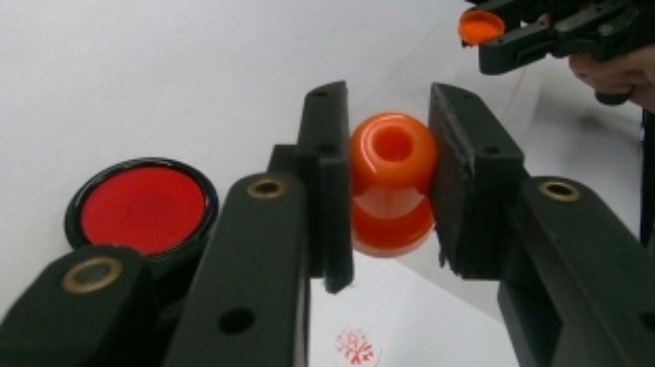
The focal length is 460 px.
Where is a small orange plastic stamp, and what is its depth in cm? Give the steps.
Position in the image: (391, 139)
Endpoints: (393, 114), (393, 254)
Span in pixels = 254 - 114 = 140 px
Real span: about 3.2 cm
Depth = focal length * real span / span in pixels = 460 * 3.2 / 140 = 10.5 cm
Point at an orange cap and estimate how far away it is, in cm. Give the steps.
Position in the image: (481, 24)
Endpoints: (458, 28), (504, 28)
Span in pixels = 504 - 458 = 46 px
Real span: about 2.8 cm
Depth = focal length * real span / span in pixels = 460 * 2.8 / 46 = 28.0 cm
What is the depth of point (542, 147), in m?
0.333
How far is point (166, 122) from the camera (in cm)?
28.1
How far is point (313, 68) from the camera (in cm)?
35.3
